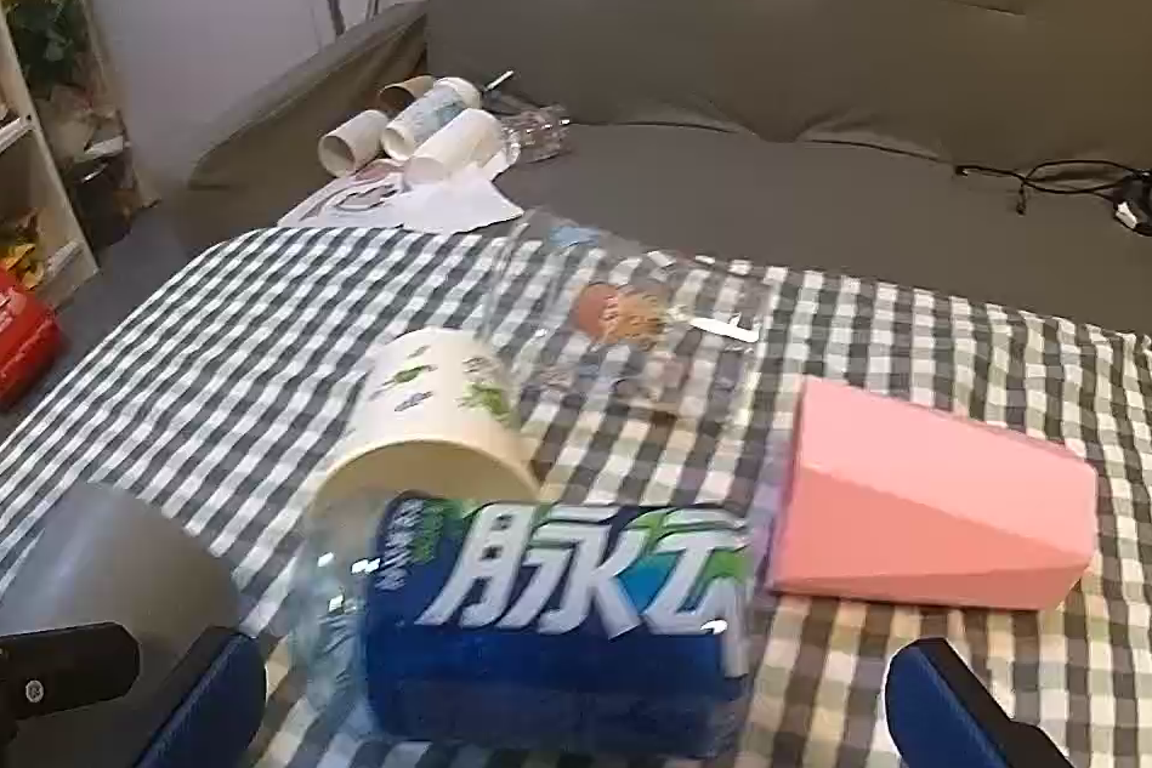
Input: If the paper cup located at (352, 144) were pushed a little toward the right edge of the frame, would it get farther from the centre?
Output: No
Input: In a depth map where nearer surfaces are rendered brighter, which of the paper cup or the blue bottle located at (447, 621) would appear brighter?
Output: The blue bottle
